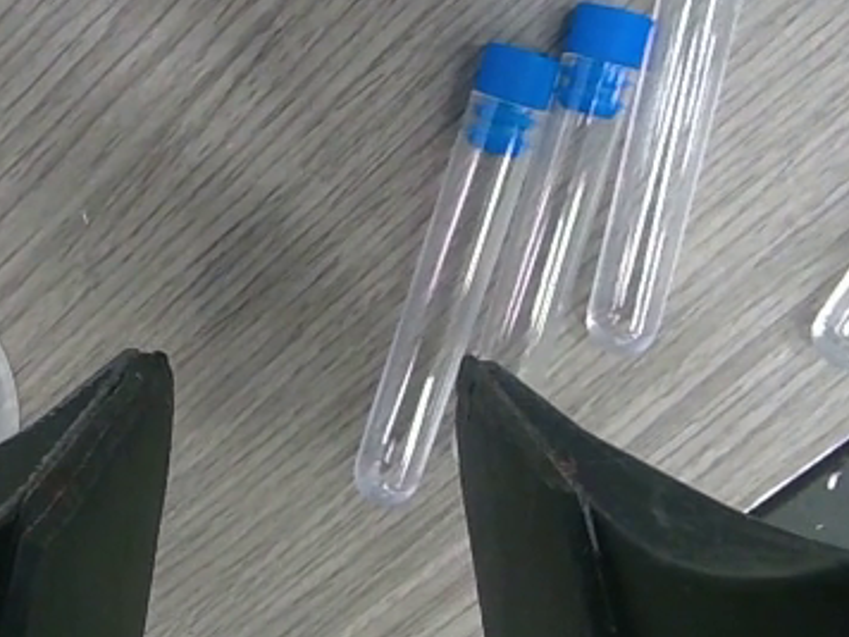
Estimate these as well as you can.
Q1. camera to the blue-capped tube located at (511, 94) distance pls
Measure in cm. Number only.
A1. 15.8

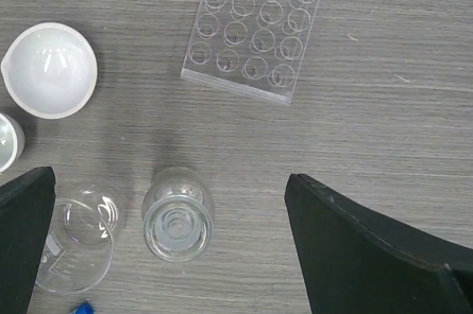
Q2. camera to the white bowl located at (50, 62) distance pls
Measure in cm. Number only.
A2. 29.0

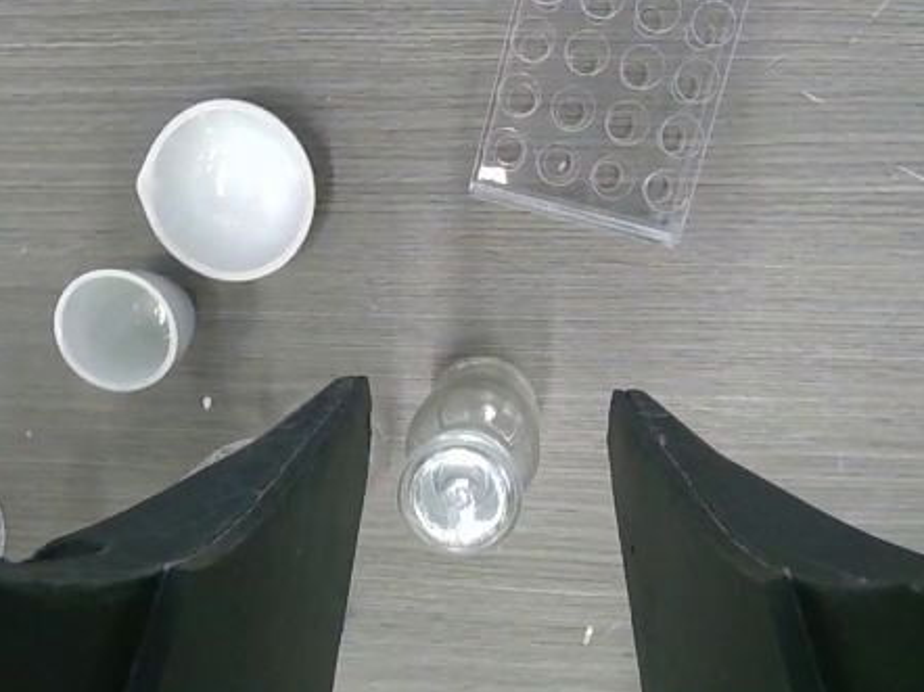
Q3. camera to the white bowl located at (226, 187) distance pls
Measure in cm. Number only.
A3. 30.4

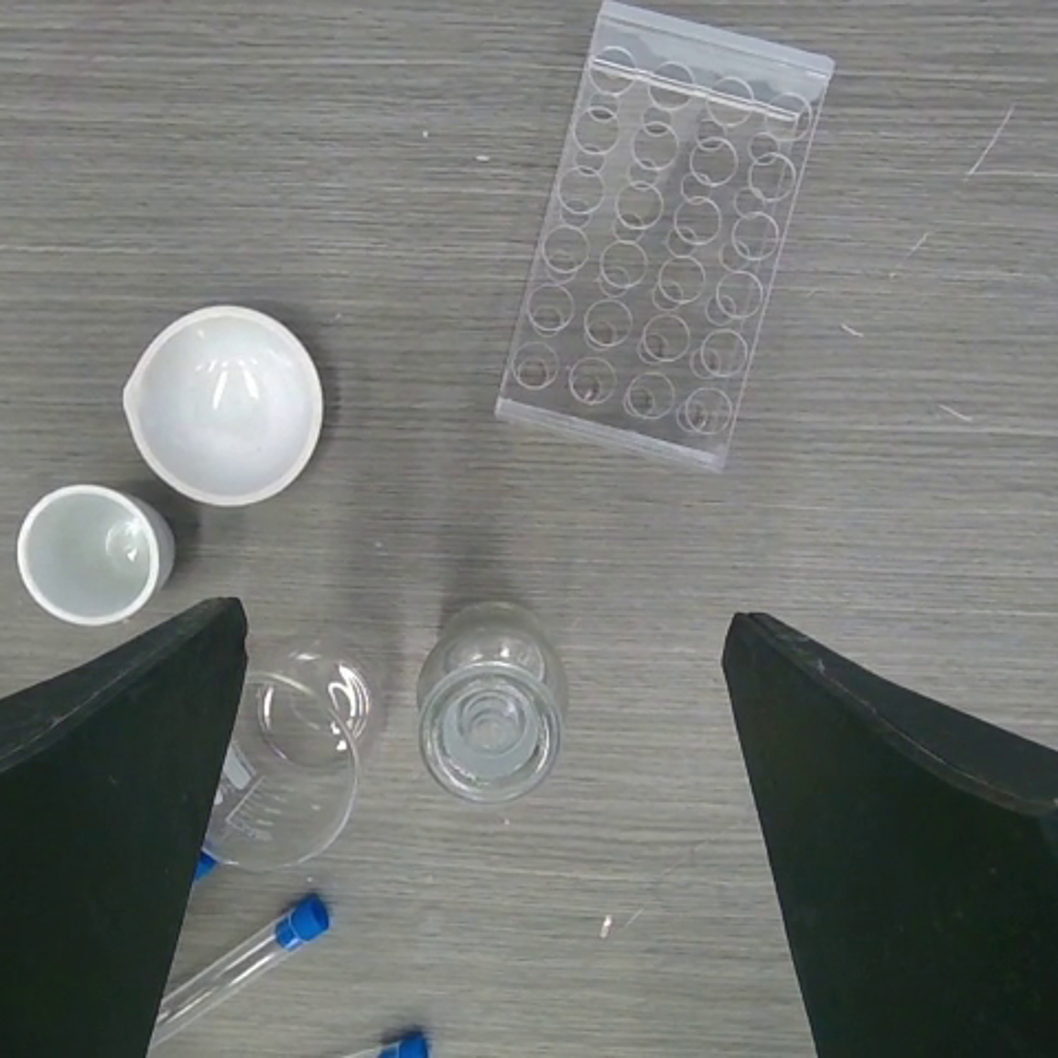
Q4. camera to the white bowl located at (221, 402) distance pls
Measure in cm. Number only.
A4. 29.1

